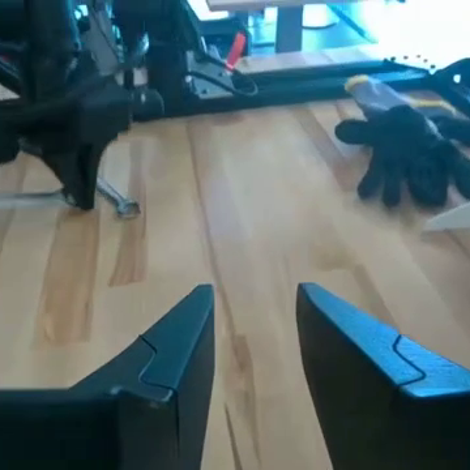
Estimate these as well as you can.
- does the wrench seen at (125, 206) fall within 510 mm of gripper tips
(Y/N)
- Y
